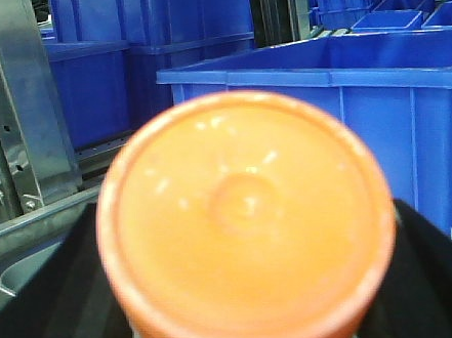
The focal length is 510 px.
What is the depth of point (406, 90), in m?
0.454
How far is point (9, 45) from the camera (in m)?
0.545
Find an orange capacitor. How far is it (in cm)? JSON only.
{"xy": [247, 217], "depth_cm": 8.6}
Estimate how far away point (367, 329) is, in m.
0.091
